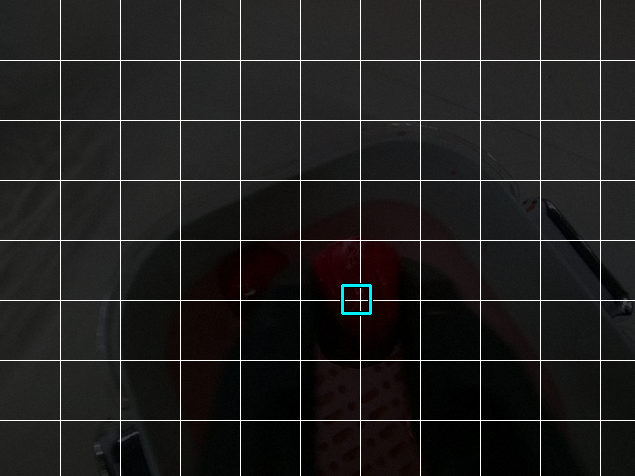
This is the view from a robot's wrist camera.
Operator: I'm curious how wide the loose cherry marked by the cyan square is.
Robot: 1.6 cm
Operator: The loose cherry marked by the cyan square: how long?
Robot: 2.9 cm
